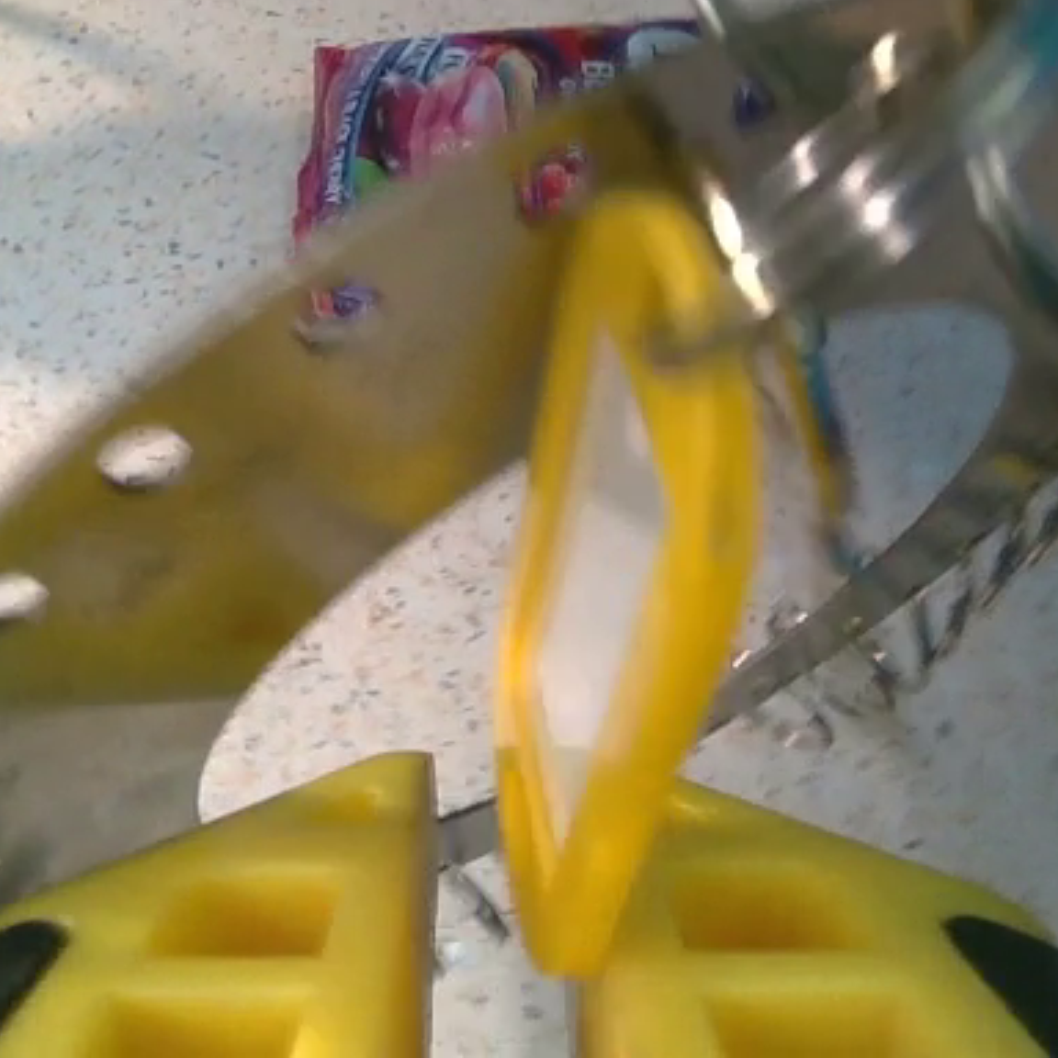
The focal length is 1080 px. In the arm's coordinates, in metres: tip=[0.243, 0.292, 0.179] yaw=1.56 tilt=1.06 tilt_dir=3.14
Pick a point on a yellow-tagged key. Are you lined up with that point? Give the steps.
Yellow-tagged key: pixel (602, 770)
Where the gripper would land if it went straight down: (507, 1006)
Offset right in the picture ≈ 0.006 m
Offset up in the picture ≈ -0.007 m (measured parallel to the ground, though from here the point appears above the landing spot)
Picture right, in the arm's axes = (cos(yaw), sin(yaw)) = (cos(1.56), sin(1.56)) = (0.011, 1.000)
Picture up, in the arm's axes = (-sin(yaw), cos(yaw)) = (-1.000, 0.011)
Move = offset right × picture right + offset up × picture up = 0.006 × (0.011, 1.000) + (-0.007) × (-1.000, 0.011) = (0.007, 0.006) m
New position = tip + move = (0.243, 0.292) + (0.007, 0.006) = (0.250, 0.298) m
Length of the move = √(0.007² + 0.006²) = 0.009 m
Lined up (within 0.02 m)? 0.009 < 0.02, so yes
